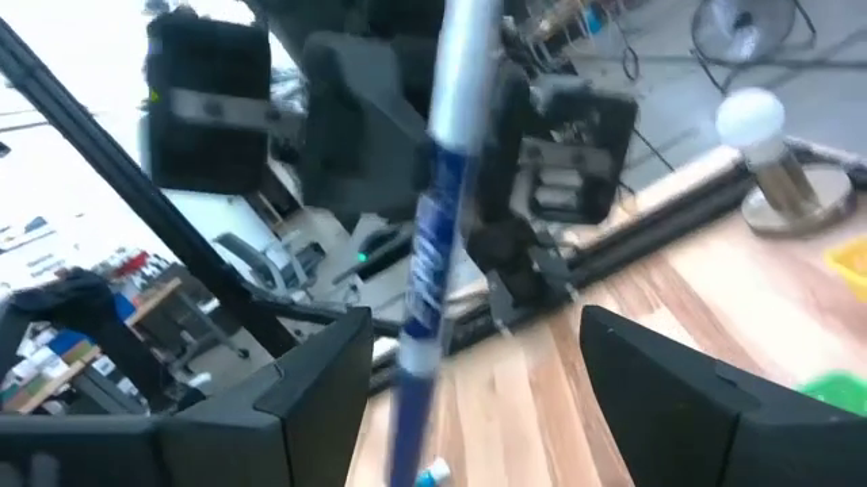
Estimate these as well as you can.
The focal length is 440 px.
Prompt: Say the depth of the blue marker located at x=413, y=383. [cm] Format: JSON
Response: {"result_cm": 11}

Prompt: You're trying to reach the blue marker located at x=413, y=383. Move left or right? Format: JSON
Response: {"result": "left"}

